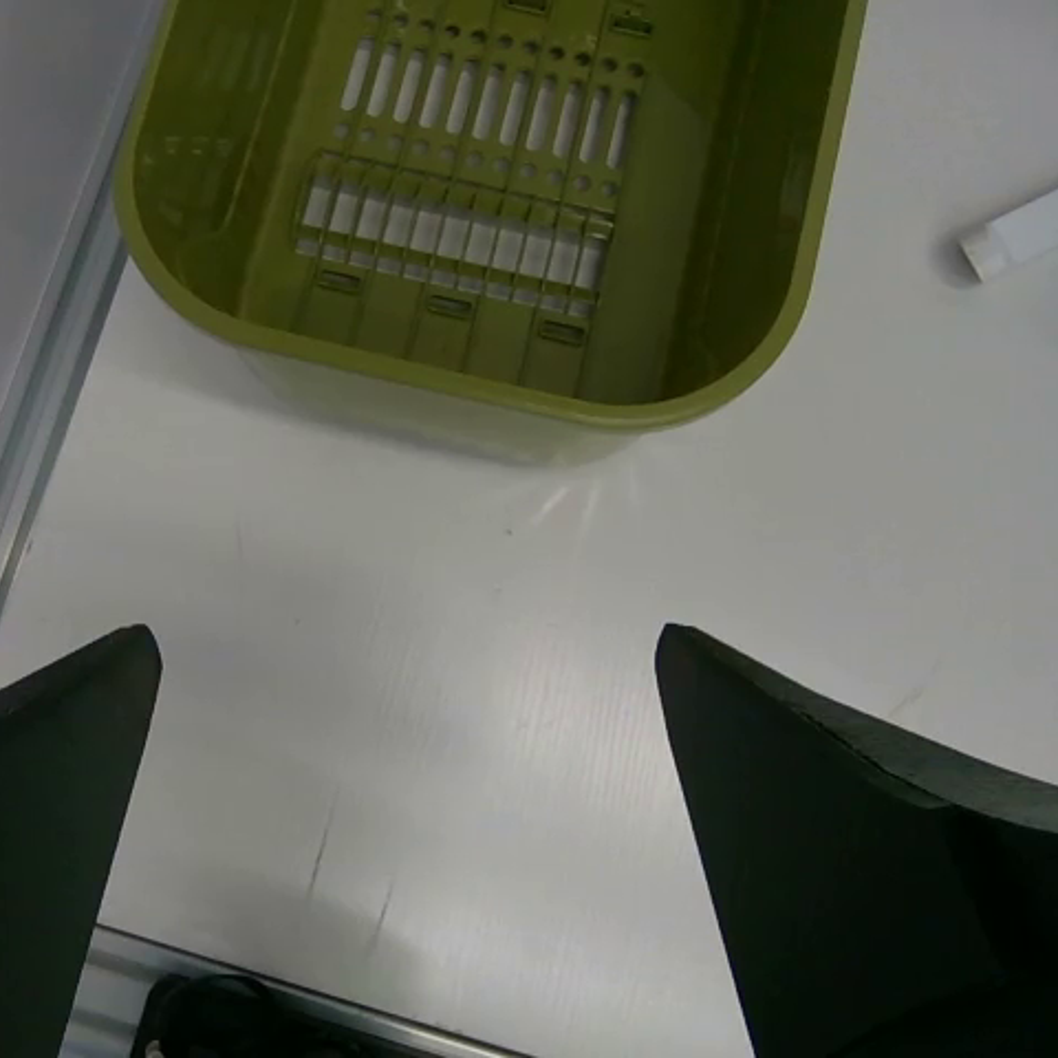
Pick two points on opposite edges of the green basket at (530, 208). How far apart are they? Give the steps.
True span: about 26.6 cm
Opposite edges: (124, 227), (821, 227)
Span in pixels = 821 - 124 = 697 px
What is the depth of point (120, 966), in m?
0.46
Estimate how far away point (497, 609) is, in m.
0.48
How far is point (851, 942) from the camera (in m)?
0.09
